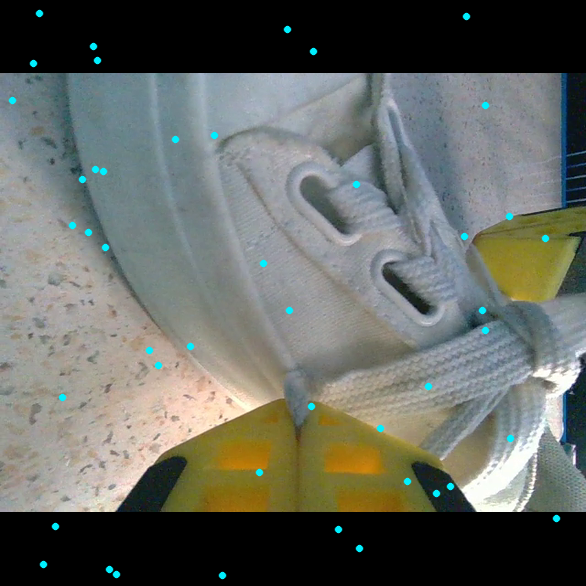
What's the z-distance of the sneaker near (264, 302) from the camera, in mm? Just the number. 87
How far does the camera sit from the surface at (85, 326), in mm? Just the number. 96
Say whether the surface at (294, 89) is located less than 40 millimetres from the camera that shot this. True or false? False.
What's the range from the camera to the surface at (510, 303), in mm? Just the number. 99
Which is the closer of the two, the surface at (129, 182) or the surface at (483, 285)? surface at (129, 182)
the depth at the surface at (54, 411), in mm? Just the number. 92
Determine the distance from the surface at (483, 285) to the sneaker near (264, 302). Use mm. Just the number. 64
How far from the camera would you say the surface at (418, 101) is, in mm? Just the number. 219
